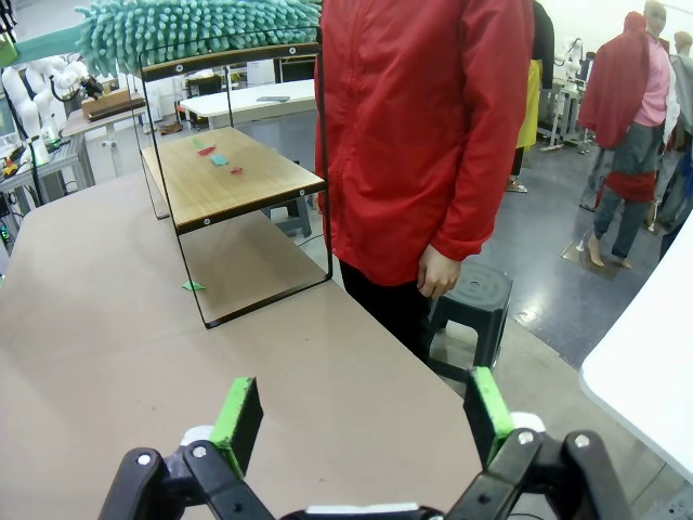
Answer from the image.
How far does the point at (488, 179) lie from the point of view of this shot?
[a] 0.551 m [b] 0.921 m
a
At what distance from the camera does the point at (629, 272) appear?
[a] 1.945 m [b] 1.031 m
a
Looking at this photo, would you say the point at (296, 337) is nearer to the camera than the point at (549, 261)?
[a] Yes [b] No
a
